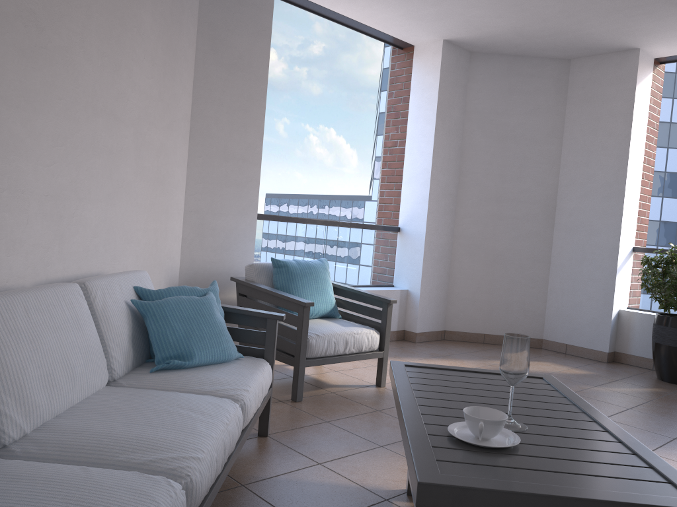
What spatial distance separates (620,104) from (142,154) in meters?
4.43

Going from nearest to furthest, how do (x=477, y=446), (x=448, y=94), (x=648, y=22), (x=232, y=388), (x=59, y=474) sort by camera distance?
1. (x=59, y=474)
2. (x=477, y=446)
3. (x=232, y=388)
4. (x=648, y=22)
5. (x=448, y=94)

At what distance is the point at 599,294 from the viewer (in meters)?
5.52

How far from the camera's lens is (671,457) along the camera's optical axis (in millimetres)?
3036

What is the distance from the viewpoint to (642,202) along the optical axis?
568 cm

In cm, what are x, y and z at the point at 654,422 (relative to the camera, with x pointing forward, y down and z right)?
(364, 105, 196)

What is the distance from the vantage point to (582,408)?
2063mm

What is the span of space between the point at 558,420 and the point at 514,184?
4.26 meters

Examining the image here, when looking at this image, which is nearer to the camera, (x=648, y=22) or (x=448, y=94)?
(x=648, y=22)

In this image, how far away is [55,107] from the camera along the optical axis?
2.19 m

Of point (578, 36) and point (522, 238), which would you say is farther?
point (522, 238)

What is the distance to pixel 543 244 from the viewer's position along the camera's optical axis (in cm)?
588

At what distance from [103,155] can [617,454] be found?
7.58 ft

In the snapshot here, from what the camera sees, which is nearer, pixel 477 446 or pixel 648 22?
pixel 477 446

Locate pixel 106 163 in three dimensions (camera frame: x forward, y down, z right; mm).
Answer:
(2666, -410, -1054)

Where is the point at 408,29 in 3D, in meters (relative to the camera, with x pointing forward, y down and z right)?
(5.34, -2.04, 0.64)

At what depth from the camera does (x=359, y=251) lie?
5512 millimetres

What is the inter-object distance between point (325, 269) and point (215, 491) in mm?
2424

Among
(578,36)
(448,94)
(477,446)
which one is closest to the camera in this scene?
(477,446)

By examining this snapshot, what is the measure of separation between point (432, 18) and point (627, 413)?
3.46m

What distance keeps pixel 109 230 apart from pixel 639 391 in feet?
12.9

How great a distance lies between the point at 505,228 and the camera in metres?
5.89

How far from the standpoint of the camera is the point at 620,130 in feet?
17.8
